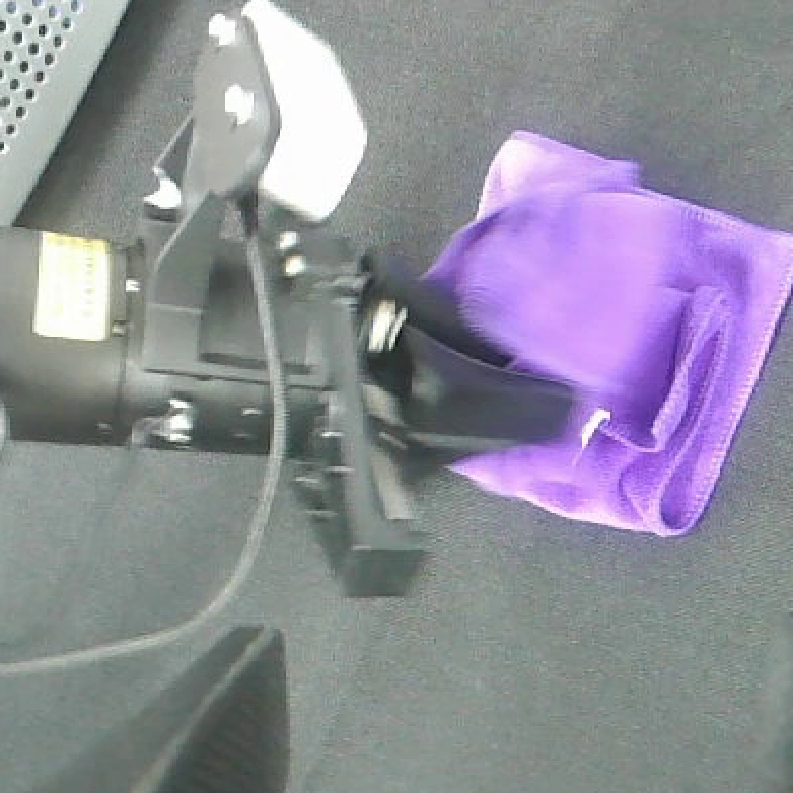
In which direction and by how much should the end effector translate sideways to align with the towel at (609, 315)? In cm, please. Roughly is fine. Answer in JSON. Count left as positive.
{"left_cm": -4}

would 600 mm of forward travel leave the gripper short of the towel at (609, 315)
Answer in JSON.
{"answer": false}

